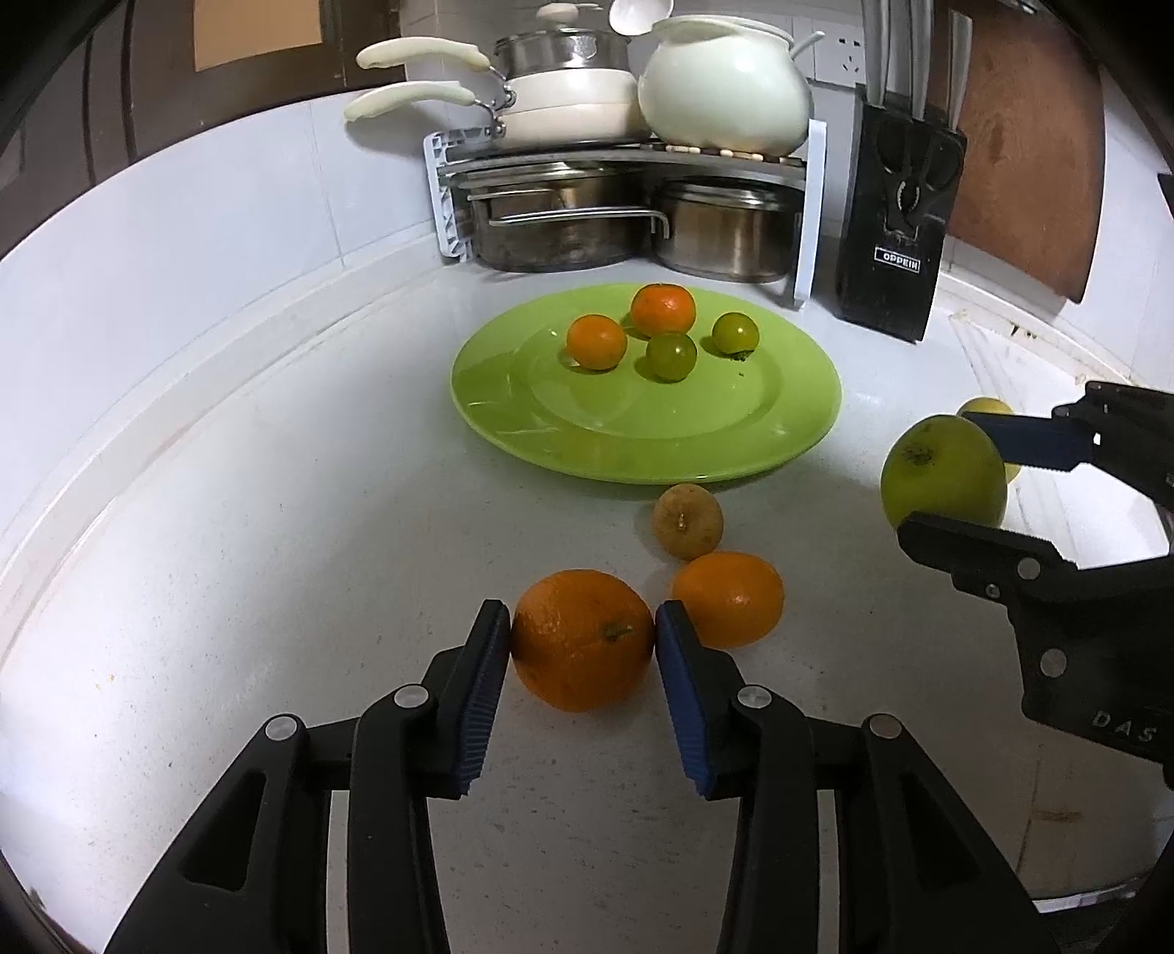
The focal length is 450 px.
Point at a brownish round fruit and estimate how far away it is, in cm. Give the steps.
Position in the image: (688, 520)
Edges: (654, 536), (720, 506)
Size in pixels = sqrt((720 - 654)^2 + (536 - 506)^2) = 72 px
True size: about 2.6 cm
Depth = focal length * true size / size in pixels = 450 * 2.6 / 72 = 16.2 cm
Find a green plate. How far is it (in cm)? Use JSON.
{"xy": [770, 434], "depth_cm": 19.4}
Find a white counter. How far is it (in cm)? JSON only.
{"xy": [256, 550], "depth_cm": 18.0}
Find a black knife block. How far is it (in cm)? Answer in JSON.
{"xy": [899, 243], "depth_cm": 25.6}
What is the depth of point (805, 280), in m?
0.30
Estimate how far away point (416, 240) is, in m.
0.44
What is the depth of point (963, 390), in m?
0.25
